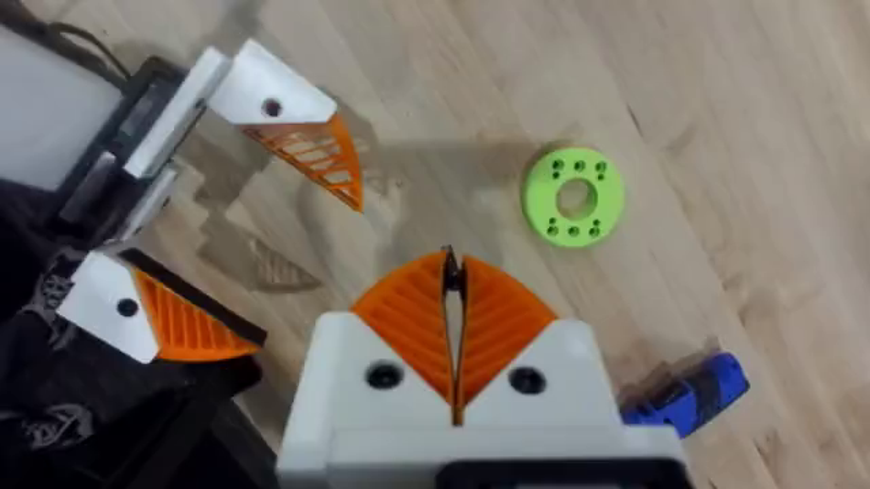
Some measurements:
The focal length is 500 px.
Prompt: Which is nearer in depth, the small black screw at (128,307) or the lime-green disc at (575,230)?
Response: small black screw

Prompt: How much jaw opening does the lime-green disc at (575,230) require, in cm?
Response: 9.3

